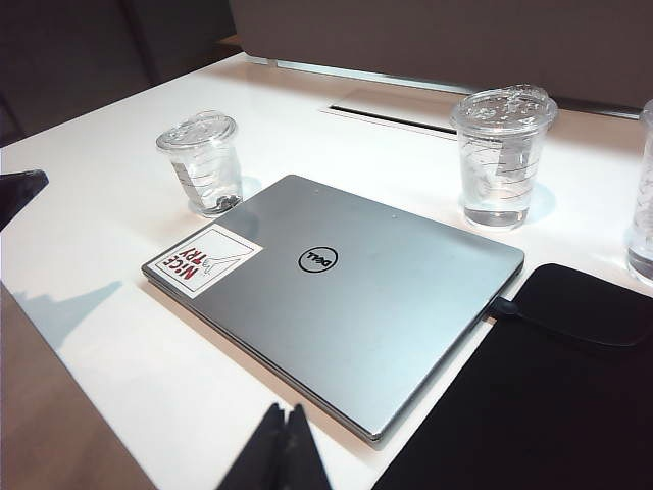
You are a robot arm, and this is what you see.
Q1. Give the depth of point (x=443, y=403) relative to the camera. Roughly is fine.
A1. 332 millimetres

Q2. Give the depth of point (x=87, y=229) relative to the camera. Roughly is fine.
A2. 621 millimetres

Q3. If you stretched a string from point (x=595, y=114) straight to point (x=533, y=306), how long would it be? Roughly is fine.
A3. 421 millimetres

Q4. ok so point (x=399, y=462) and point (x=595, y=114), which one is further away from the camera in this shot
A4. Point (x=595, y=114)

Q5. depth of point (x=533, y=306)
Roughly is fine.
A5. 394 millimetres

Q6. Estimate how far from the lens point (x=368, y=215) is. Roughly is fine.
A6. 513 millimetres

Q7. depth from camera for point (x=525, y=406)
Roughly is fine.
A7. 321 millimetres

